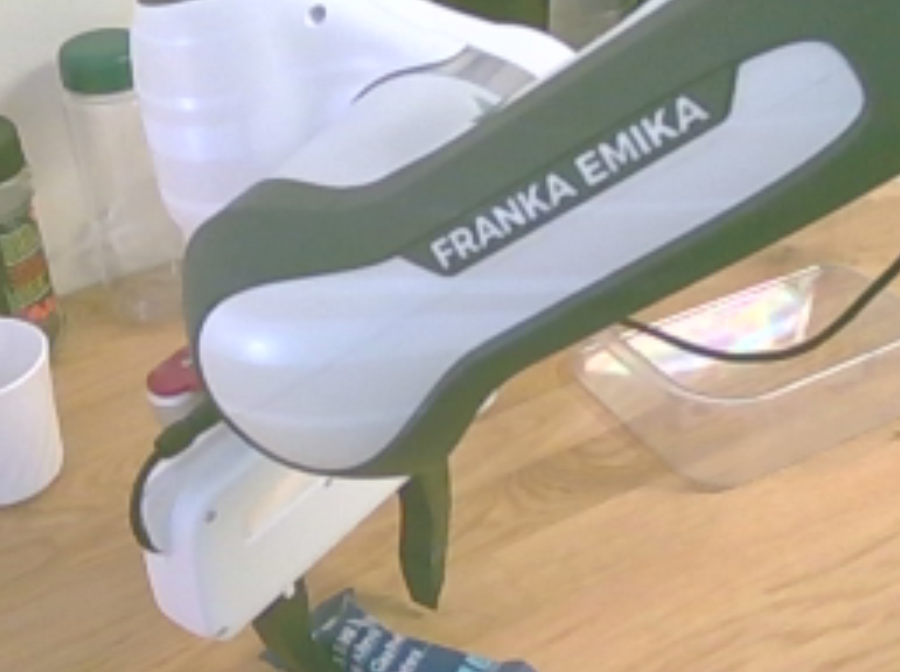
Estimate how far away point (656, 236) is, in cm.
33.2
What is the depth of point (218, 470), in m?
0.533
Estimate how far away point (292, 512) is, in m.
0.571
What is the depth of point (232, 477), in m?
0.536
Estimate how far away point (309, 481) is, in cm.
57.4
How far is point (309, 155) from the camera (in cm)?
41.9
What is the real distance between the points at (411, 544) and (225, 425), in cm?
17.4
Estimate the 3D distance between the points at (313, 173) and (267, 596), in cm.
24.1
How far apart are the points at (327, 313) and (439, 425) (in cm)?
4.6
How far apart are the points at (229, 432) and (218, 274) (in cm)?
16.1
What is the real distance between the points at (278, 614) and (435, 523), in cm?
10.8
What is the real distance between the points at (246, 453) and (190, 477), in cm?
2.4
